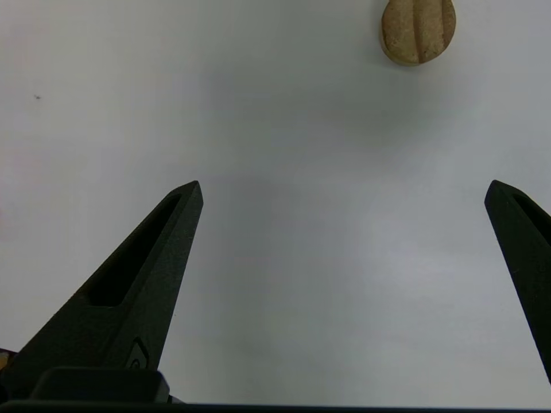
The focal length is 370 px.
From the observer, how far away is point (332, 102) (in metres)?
0.197

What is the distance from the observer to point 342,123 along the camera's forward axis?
0.198 metres

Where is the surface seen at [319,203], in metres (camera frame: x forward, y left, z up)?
(0.214, -0.026, 0.002)

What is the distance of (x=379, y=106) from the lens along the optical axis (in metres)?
0.191

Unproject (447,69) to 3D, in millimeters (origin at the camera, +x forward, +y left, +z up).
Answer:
(178, -86, 69)

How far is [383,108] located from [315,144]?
0.134ft

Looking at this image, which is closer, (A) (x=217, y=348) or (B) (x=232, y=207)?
(B) (x=232, y=207)

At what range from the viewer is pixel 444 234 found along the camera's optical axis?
202 mm

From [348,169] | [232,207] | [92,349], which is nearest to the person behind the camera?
[92,349]

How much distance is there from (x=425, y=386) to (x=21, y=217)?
292 millimetres

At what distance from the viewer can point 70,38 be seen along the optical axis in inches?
8.71

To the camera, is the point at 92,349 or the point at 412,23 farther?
the point at 412,23

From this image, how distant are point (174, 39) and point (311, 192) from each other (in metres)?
0.112

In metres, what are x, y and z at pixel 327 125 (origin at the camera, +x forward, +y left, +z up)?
(0.201, -0.028, 0.044)

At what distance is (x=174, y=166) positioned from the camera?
22.9 cm

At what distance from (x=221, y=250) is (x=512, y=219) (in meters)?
0.175

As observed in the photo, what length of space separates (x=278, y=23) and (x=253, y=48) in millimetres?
18

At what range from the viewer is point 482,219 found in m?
0.194

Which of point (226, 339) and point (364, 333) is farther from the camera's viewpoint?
point (226, 339)

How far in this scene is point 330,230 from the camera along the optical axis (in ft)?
0.713

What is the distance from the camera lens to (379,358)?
0.768ft

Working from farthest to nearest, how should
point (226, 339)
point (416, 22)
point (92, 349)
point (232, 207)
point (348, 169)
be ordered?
point (226, 339), point (232, 207), point (348, 169), point (416, 22), point (92, 349)

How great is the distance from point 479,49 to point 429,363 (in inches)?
7.28
